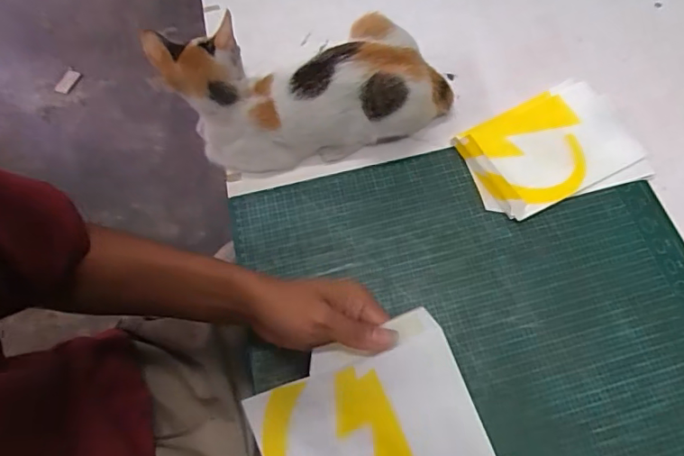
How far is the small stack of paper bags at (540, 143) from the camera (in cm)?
57.1
